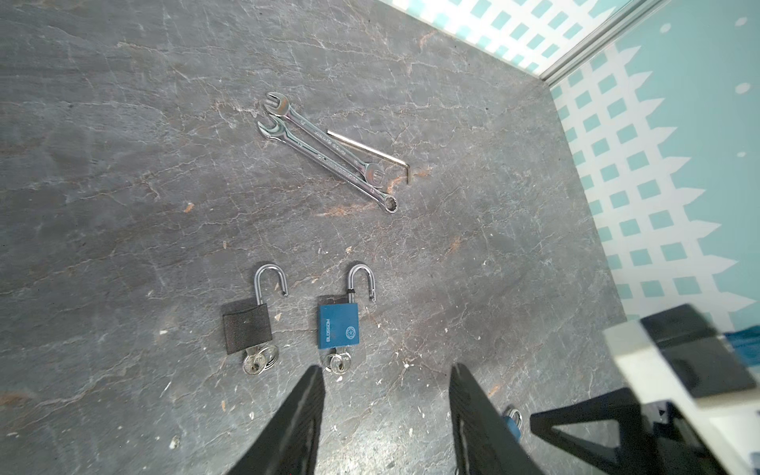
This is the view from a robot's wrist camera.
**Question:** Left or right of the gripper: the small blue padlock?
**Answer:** Left.

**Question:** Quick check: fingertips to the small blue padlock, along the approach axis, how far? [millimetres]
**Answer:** ~121 millimeters.

